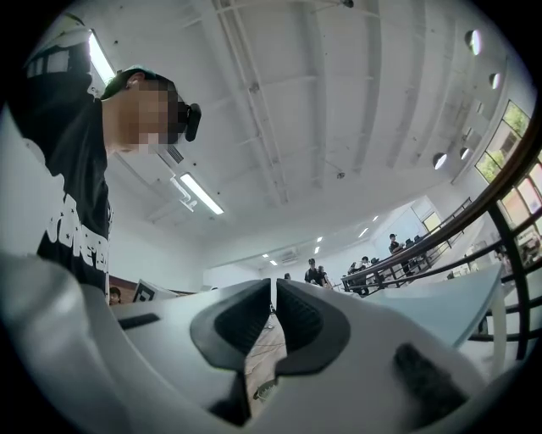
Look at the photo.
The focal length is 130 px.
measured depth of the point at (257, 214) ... 158.0 in
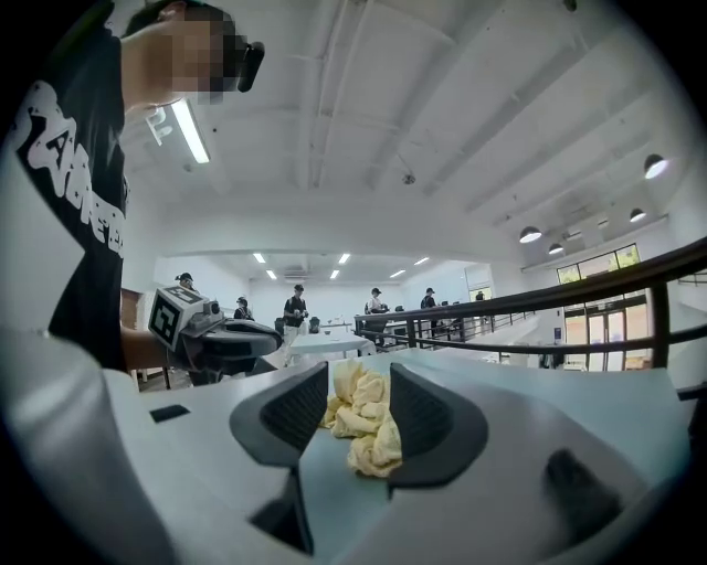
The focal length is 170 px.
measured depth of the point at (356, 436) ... 10.3 in
